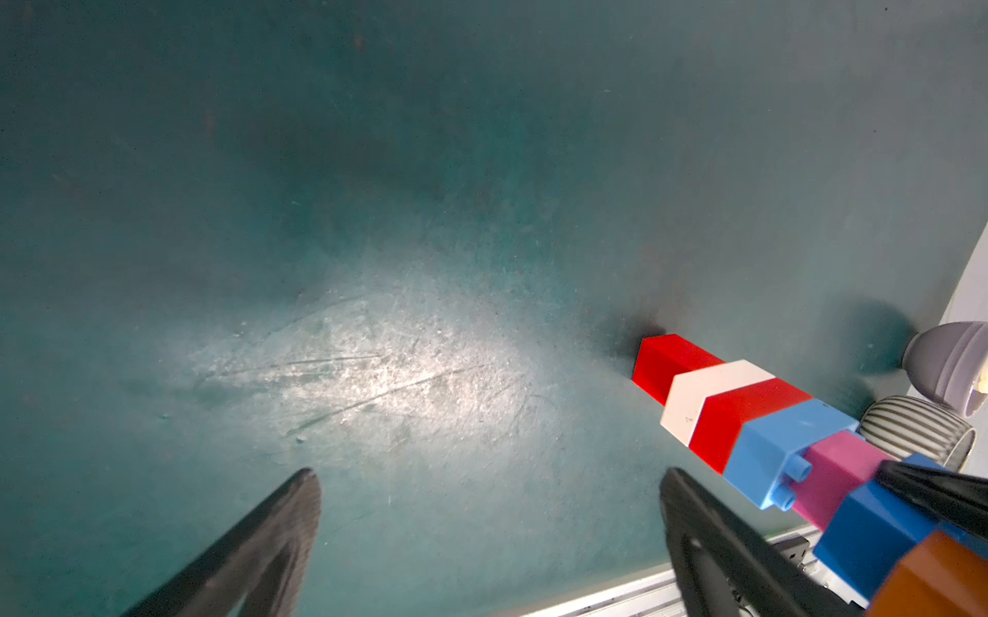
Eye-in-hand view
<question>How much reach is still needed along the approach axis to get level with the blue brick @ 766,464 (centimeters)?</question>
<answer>About 4.4 centimeters, forward only.</answer>
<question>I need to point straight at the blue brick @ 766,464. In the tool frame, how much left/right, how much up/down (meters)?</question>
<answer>The gripper should go 0.124 meters to the right and 0.042 meters down.</answer>
